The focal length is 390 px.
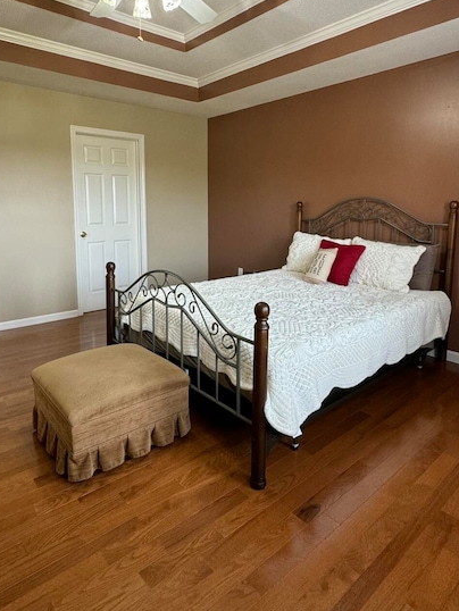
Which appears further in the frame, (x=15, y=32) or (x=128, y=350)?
(x=15, y=32)

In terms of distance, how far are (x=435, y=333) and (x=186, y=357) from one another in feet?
6.22

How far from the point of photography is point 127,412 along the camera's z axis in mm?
2025

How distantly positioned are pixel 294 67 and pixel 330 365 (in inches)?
107

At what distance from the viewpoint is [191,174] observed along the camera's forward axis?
5.17m

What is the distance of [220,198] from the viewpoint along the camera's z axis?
17.1 feet

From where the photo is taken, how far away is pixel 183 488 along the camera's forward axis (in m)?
1.96

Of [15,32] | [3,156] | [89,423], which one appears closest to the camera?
[89,423]

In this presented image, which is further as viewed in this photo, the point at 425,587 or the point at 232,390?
the point at 232,390

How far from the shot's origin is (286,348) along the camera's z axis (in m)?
1.97

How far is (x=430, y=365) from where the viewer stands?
3.33 meters

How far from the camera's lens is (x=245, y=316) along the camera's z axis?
2437mm

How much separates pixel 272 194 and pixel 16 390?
326 cm

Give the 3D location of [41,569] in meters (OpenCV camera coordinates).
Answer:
(-0.69, 0.95, 1.57)

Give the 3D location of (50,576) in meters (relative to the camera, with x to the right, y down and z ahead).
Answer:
(-0.65, 0.95, 1.55)

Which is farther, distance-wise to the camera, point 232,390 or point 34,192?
point 34,192

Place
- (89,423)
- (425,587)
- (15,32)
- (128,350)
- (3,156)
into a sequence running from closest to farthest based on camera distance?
1. (425,587)
2. (89,423)
3. (128,350)
4. (15,32)
5. (3,156)

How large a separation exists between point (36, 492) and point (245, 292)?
1781mm

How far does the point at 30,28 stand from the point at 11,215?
5.85 feet

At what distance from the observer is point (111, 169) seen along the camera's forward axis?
447 cm

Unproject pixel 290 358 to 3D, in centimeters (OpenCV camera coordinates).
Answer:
(29, 23, 192)

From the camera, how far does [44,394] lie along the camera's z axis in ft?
6.91

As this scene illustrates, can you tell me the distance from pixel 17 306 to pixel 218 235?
2651 mm
